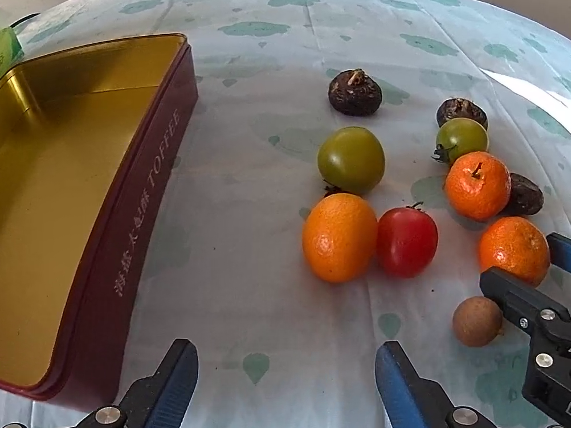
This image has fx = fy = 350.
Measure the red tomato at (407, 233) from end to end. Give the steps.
Real size ~ 3.4 cm
Edges: (405, 277), (409, 207)
Size in the image = sqrt((409 - 405)**2 + (277 - 207)**2) = 70 px
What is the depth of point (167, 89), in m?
0.175
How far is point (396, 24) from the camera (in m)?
0.332
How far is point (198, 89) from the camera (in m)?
0.245
